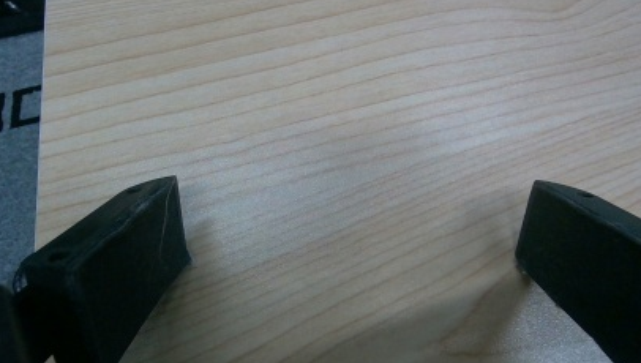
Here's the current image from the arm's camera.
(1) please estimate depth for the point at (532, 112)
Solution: 11.9 centimeters.
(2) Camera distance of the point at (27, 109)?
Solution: 81.0 centimeters.
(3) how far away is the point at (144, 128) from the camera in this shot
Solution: 11.7 centimeters.
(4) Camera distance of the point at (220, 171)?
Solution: 11.0 centimeters.
